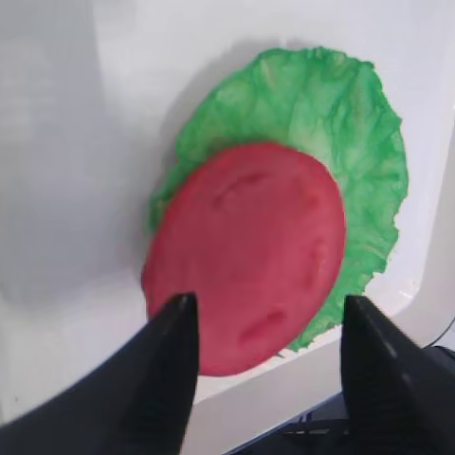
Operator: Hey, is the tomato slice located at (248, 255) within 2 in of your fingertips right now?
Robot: Yes
